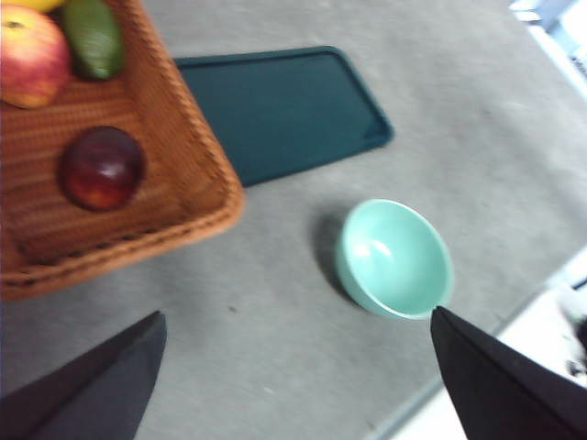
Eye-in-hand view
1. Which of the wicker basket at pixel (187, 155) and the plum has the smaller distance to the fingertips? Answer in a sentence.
That would be the plum.
